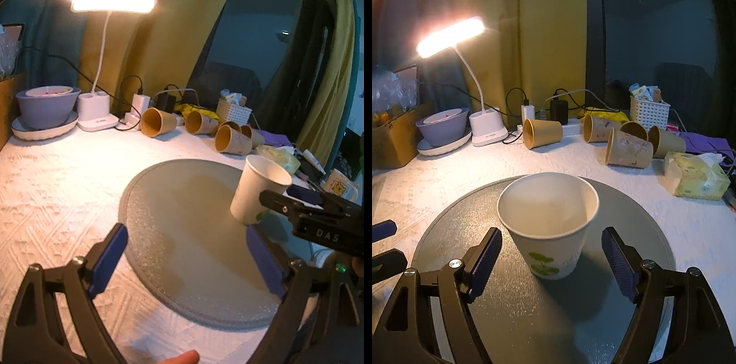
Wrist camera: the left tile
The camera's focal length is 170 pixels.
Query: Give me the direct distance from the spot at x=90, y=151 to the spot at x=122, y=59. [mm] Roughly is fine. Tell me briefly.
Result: Straight line: 261 mm.
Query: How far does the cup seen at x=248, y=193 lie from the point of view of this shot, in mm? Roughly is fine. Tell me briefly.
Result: It's about 202 mm away.
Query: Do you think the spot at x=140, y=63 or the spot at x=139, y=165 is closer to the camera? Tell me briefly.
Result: The spot at x=139, y=165, it seems.
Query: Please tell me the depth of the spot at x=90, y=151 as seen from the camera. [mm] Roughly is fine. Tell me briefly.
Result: 278 mm, roughly.
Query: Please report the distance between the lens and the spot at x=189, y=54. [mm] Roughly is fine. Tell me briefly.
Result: Approximately 409 mm.
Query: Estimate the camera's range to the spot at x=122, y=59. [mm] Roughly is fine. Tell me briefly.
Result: That's 333 mm.
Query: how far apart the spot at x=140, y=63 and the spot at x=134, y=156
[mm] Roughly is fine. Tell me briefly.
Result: They're about 288 mm apart.
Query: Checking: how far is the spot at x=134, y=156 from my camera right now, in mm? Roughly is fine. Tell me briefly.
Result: Maybe 307 mm.
